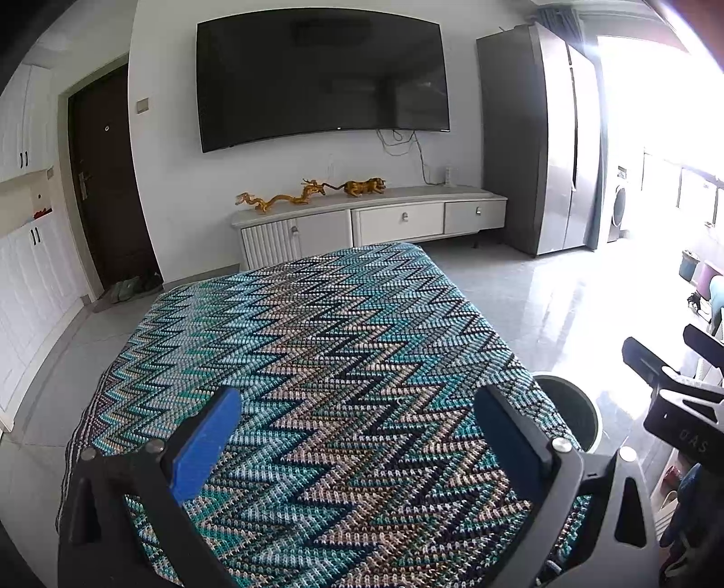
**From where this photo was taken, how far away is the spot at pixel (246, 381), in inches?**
Approximately 11.7 inches.

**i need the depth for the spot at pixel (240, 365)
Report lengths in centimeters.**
Roughly 32.2 centimeters.

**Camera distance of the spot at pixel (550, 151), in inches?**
That's 48.9 inches.

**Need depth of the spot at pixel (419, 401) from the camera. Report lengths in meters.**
The depth is 0.261 meters.

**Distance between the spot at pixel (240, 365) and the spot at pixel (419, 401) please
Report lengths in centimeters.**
Straight line: 21.8 centimeters.

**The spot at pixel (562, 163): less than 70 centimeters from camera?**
No.

